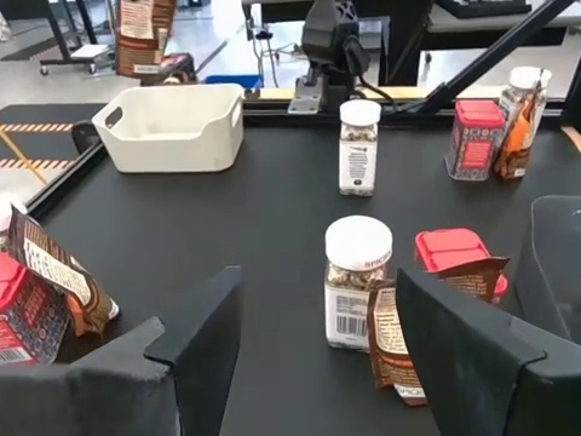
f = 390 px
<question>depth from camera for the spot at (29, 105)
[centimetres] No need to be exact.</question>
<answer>340 cm.</answer>
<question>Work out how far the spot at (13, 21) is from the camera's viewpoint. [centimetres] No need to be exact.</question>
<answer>550 cm.</answer>
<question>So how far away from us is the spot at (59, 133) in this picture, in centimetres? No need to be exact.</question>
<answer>287 cm.</answer>
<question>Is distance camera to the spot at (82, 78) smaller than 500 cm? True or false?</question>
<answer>True.</answer>
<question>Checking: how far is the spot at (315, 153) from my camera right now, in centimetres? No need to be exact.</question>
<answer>58 cm.</answer>
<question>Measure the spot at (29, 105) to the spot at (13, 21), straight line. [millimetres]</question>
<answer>3243 mm.</answer>
